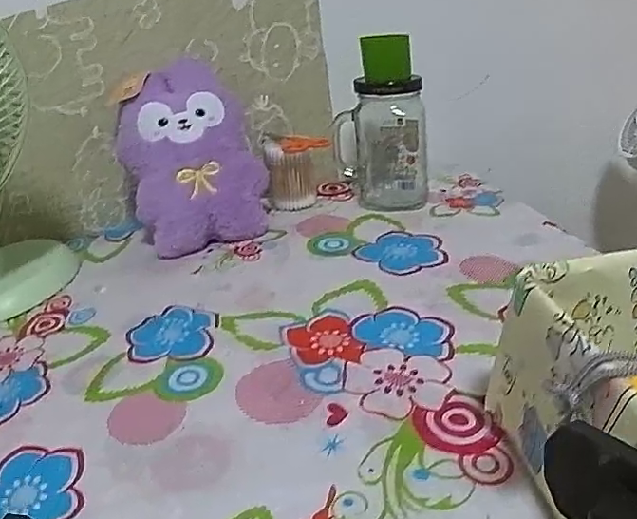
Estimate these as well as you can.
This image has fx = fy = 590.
Euclidean distance the flowered table at 187,449 to the spot at pixel 410,33 (mm)	593
the spot at pixel 351,435 range from camera (mm)	322
lens-to-spot at pixel 550,424 distance (mm)	245
pixel of the purple plush toy	192,163
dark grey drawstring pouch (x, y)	Not in the image
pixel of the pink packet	Not in frame
green lid pixel	385,59
range to the pale yellow cartoon-print box (mm)	283
